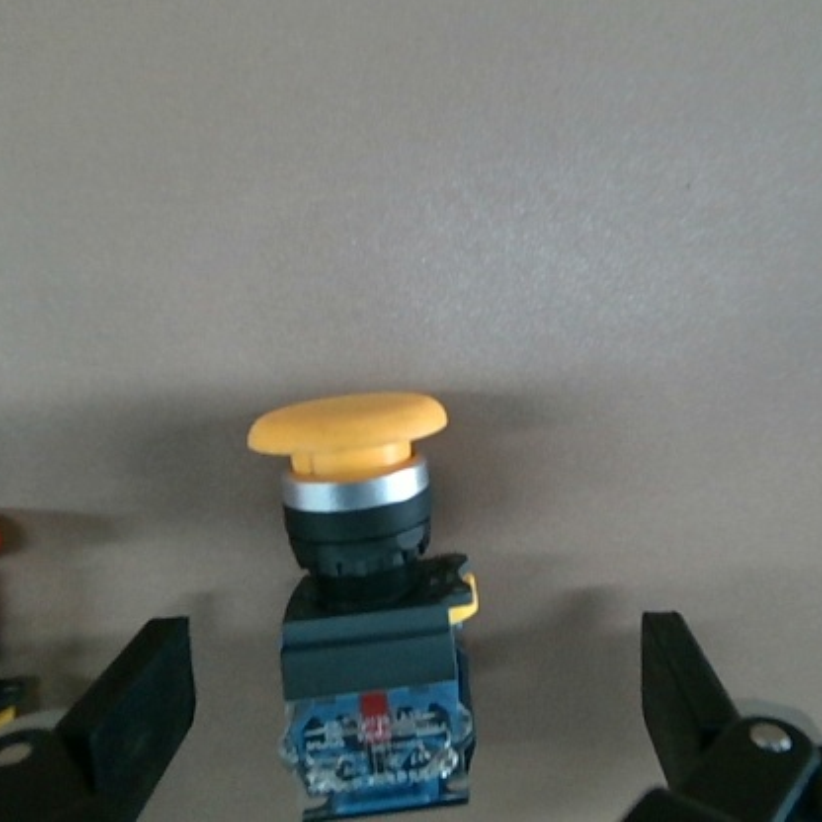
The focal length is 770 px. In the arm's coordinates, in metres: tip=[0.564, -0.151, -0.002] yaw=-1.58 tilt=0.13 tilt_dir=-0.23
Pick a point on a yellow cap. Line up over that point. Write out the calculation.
Yellow cap: pixel (354, 435)
Going straight down, the gripper lands at: (416, 629)
Offset right in the image ≈ -0.010 m
Offset up in the image ≈ 0.043 m
Image right, in the arm's axes = (cos(yaw), sin(yaw)) = (cos(-1.58), sin(-1.58)) = (-0.009, -1.000)
Image up, in the arm's axes = (-sin(yaw), cos(yaw)) = (1.000, -0.009)
Move = offset right · image right + offset up · image up = -0.010 · (-0.009, -1.000) + 0.043 · (1.000, -0.009) = (0.043, 0.010) m
New position = tip + move = (0.564, -0.151) + (0.043, 0.010) = (0.607, -0.141) m
Length of the move = √(0.043² + 0.010²) = 0.044 m
Lined up before the move (within 0.02 m)? 0.044 ≥ 0.02, so no
